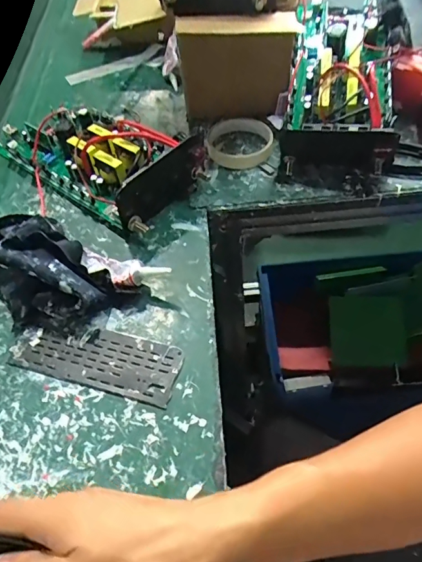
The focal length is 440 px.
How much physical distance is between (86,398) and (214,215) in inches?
9.79

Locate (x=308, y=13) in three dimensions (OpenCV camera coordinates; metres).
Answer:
(0.136, -0.371, 0.598)

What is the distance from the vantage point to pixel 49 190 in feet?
1.785

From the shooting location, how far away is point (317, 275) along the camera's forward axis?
1038 millimetres

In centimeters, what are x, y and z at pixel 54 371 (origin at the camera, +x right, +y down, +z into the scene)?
(-14.0, 8.1, 39.8)

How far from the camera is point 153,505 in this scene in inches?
9.49

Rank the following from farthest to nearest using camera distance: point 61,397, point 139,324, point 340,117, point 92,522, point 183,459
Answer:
1. point 340,117
2. point 139,324
3. point 61,397
4. point 183,459
5. point 92,522

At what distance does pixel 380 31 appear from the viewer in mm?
554

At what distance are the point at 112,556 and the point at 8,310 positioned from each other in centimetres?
29.1

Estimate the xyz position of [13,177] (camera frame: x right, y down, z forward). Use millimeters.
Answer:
(-249, -130, 559)

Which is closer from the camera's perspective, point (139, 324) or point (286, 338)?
point (139, 324)

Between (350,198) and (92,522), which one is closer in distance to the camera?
(92,522)

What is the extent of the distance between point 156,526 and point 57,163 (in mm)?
480

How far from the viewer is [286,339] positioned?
3.417 ft

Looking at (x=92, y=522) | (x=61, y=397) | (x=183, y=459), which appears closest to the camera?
(x=92, y=522)

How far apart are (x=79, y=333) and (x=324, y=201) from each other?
12.18 inches

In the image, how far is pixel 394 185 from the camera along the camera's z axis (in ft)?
1.674

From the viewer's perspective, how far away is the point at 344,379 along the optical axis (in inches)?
38.63

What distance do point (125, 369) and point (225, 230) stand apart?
23.1 centimetres

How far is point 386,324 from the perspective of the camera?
0.993 metres

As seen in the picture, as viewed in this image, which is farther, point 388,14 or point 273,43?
point 388,14

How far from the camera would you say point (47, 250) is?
41.6 cm

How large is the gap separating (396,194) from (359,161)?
0.191 feet
